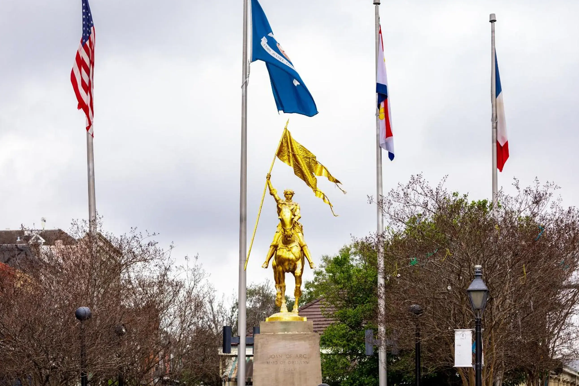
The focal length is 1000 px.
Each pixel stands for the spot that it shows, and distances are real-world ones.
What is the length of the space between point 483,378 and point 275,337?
715 cm

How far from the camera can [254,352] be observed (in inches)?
1072

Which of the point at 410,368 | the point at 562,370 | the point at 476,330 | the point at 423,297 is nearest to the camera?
the point at 476,330

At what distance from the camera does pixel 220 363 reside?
65.0 m

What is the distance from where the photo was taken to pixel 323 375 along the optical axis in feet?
155

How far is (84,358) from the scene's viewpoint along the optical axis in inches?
1017

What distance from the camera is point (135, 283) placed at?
42.0 m

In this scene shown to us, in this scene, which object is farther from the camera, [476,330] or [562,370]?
[562,370]

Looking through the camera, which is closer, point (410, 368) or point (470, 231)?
point (470, 231)

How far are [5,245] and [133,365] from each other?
31.6 metres

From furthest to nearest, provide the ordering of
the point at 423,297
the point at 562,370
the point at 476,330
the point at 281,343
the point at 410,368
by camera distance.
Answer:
1. the point at 562,370
2. the point at 410,368
3. the point at 423,297
4. the point at 281,343
5. the point at 476,330

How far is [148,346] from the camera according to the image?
37.0m

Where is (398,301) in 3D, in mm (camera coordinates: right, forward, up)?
(3810, 35155, -3826)

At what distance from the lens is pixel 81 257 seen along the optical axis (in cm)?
3460

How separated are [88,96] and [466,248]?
1272cm

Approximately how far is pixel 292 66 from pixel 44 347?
11061 millimetres

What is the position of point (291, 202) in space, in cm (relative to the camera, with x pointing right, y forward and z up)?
(6, 2814, -28)

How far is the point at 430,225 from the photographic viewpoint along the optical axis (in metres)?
32.7

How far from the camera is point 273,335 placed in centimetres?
2733

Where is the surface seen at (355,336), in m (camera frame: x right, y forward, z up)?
(3.05, 45.98, -6.60)

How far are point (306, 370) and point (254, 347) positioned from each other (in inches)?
63.3

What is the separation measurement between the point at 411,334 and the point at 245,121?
1076 cm

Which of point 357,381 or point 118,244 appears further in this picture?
point 357,381
